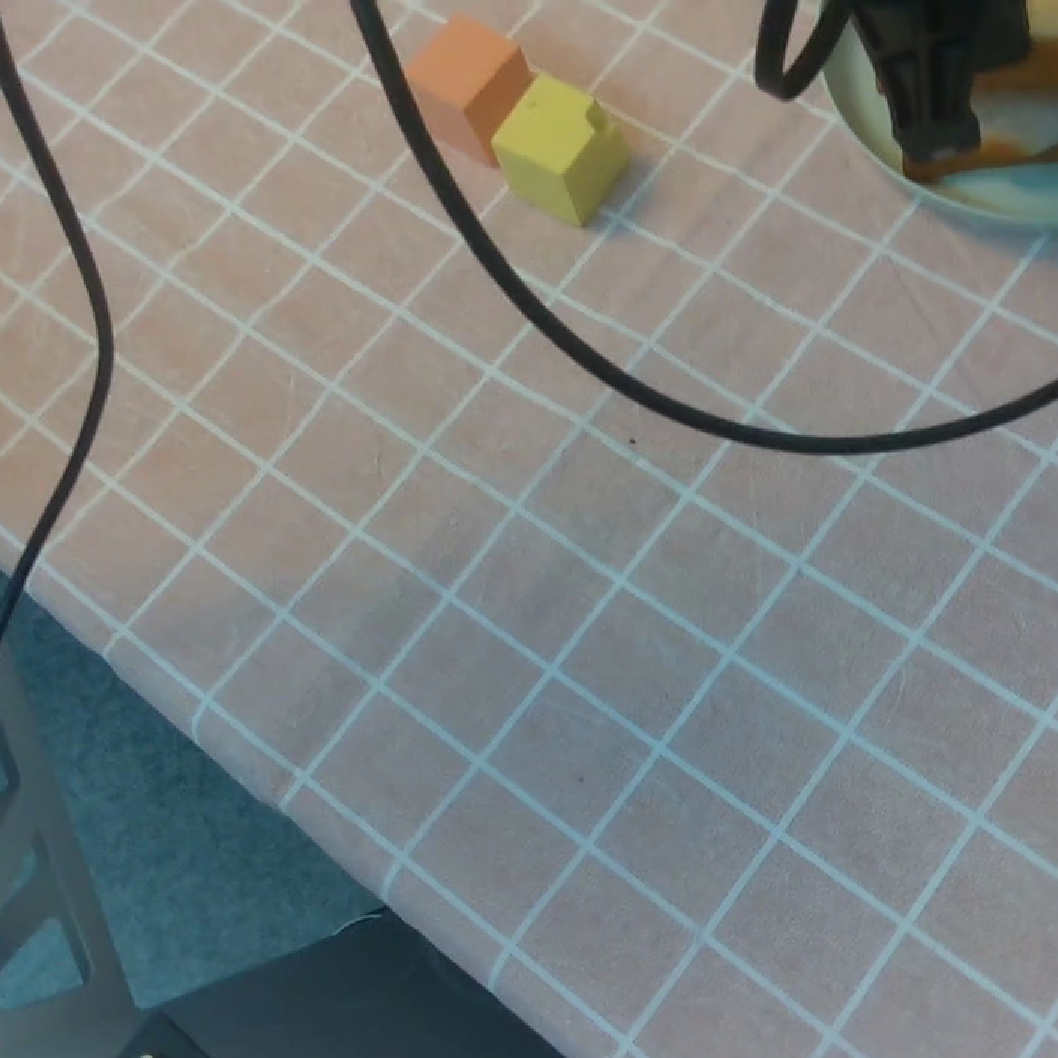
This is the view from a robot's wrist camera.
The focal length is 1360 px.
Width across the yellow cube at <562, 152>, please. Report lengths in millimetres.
roughly 47 mm
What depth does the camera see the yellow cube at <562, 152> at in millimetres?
roughly 513 mm
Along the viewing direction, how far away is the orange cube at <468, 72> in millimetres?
roughly 534 mm
